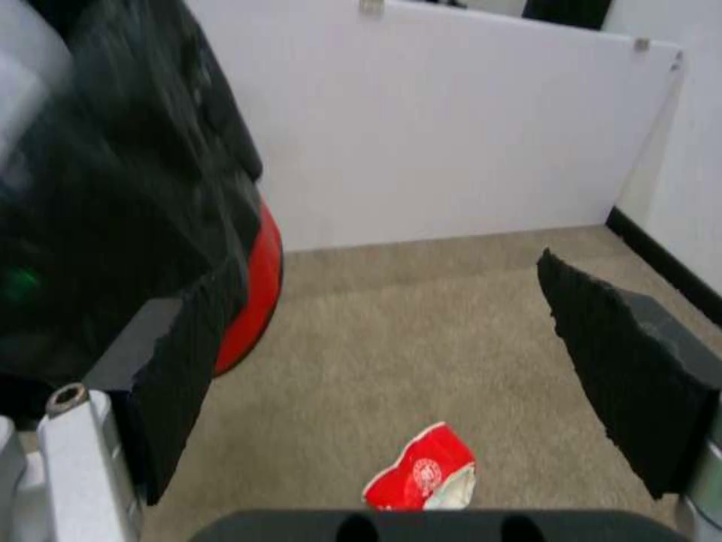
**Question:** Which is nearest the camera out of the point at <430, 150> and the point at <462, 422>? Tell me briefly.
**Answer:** The point at <462, 422> is closer.

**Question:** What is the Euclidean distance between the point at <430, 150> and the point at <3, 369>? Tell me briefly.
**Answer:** approx 736 mm

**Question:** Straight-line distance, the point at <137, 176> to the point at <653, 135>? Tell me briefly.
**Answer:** It comes to 1272 mm.

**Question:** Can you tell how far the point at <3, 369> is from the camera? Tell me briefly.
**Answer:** Its depth is about 192 mm.

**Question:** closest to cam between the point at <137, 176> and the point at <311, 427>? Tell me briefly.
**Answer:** The point at <137, 176>, it seems.

